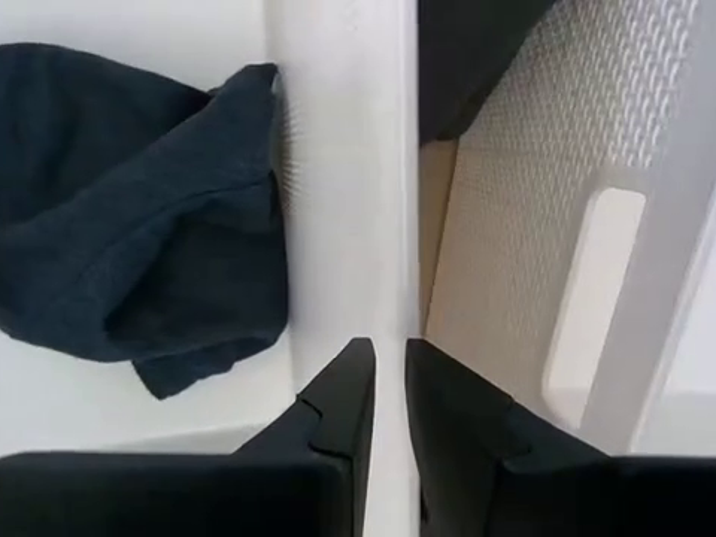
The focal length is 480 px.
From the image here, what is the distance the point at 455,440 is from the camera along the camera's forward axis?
6.9cm

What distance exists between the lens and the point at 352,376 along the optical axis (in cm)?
8.1

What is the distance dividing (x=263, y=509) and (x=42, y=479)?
1.6cm

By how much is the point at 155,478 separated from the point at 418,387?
0.057 metres

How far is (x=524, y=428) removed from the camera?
0.212 feet

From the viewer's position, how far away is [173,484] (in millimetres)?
34

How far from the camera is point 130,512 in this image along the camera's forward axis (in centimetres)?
3.5

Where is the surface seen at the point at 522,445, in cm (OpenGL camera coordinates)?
(2.0, -2.2, -6.0)

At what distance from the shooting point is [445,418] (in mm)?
73

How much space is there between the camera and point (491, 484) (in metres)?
0.058

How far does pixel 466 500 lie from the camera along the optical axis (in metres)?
0.065

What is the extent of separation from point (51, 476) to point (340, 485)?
21 millimetres

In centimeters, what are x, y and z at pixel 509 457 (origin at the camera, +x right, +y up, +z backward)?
(1.8, -2.2, -5.7)

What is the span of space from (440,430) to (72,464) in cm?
5.4

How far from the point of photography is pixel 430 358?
3.54 inches

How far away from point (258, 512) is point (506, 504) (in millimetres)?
31

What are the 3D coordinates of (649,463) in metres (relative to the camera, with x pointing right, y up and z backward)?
(0.021, -0.014, -0.036)
